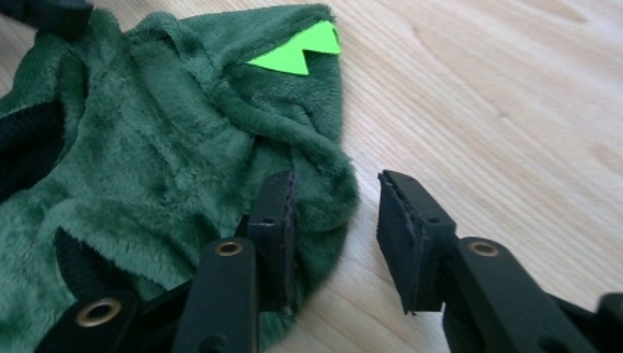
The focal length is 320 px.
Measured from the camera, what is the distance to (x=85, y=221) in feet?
0.33

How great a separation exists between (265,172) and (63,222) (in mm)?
67

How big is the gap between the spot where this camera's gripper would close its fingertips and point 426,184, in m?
0.04

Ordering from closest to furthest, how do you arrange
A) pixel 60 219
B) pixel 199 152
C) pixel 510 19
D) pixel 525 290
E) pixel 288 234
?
pixel 525 290 → pixel 288 234 → pixel 60 219 → pixel 199 152 → pixel 510 19

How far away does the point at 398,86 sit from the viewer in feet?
0.46

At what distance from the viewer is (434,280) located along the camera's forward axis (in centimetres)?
7.5

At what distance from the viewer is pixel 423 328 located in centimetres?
10.9

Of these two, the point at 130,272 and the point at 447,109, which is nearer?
the point at 130,272

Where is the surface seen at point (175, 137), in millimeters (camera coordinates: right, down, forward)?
(-52, -15, 123)

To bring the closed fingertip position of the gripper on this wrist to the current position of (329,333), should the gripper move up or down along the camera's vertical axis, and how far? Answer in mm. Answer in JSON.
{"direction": "down", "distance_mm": 46}

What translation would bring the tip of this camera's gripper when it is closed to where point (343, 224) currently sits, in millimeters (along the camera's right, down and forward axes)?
(3, 9, 2)

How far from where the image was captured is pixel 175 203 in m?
0.11

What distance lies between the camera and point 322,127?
12.5cm

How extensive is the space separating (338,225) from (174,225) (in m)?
0.06

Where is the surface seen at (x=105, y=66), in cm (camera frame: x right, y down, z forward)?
(-8.7, -4.7, 13.5)

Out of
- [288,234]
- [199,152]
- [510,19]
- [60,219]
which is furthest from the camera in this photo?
[510,19]

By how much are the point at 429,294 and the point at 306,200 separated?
0.04m

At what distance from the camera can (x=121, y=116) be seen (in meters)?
0.13

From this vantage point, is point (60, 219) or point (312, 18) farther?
point (312, 18)

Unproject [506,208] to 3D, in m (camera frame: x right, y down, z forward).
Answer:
(0.074, 0.012, 0.120)

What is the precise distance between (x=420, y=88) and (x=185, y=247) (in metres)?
0.12

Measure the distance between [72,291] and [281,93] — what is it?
0.09 m

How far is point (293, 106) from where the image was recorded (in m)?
0.12

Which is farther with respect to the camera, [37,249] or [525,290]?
[37,249]

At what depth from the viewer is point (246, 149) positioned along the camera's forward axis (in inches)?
4.96

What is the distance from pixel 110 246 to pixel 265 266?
5.6 centimetres

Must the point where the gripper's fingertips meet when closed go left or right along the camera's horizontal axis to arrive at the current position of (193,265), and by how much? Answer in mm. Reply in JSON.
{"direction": "left", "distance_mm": 45}
